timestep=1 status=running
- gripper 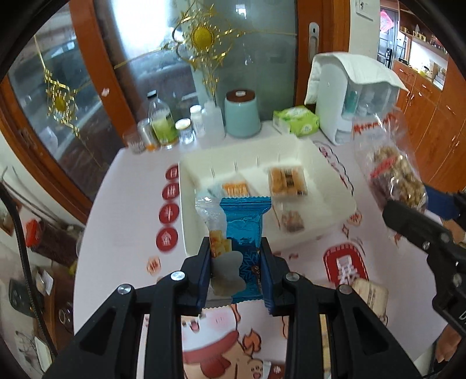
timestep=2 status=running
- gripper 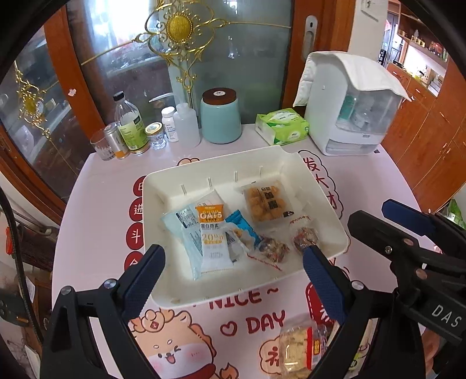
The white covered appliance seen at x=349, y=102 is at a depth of 36.2 cm.
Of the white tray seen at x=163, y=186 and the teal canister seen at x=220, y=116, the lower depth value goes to the white tray.
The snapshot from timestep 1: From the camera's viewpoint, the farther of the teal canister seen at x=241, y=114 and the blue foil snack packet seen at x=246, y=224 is the teal canister.
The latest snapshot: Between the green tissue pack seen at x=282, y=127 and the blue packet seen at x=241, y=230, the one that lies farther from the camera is the green tissue pack.
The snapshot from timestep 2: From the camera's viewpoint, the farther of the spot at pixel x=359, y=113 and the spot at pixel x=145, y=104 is the spot at pixel x=145, y=104.
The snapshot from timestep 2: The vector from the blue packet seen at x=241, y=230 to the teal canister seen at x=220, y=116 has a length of 28.6 cm.
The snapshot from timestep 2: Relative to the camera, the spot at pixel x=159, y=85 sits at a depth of 41.4 cm.
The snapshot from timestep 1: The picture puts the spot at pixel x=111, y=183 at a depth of 51.7 cm.
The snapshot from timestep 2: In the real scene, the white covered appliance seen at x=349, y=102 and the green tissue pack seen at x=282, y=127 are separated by 21.7 cm, point to point.
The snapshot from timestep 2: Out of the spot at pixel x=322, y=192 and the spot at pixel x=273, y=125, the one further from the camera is the spot at pixel x=273, y=125.
